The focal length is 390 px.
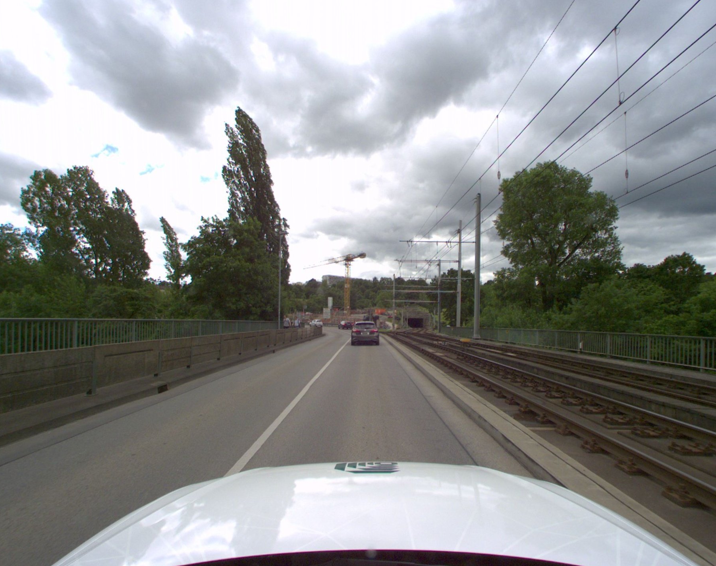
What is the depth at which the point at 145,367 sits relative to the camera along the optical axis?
8.15m

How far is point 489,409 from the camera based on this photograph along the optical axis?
574 centimetres

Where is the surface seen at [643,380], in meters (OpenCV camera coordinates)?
(7.66, 2.58, 10.09)

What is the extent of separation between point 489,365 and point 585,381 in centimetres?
439

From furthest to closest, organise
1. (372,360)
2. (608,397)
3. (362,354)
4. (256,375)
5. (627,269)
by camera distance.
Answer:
(627,269) > (362,354) > (372,360) > (256,375) > (608,397)

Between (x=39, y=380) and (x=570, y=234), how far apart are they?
57.1 m

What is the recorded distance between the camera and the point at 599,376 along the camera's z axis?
9642 mm

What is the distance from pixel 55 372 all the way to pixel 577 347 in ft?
60.6

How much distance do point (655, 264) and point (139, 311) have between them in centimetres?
6723

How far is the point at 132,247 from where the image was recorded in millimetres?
49837

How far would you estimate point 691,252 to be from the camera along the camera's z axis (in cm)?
4862

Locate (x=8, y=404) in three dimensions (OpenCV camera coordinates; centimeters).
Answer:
(-460, 158, 499)

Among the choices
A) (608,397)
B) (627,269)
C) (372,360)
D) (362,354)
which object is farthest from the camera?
(627,269)

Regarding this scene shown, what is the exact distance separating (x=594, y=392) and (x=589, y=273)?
53103 millimetres

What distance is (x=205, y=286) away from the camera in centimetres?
3085

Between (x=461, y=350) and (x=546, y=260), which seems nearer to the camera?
(x=461, y=350)

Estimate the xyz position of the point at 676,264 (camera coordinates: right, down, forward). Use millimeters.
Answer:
(39671, -2131, 48125)

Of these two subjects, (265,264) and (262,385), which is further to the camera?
(265,264)

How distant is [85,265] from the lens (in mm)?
49683

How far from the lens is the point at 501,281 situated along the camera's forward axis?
5729 centimetres

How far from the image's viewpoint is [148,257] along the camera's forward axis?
5097 cm

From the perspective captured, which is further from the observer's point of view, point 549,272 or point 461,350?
point 549,272

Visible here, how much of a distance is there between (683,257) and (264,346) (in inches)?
2144
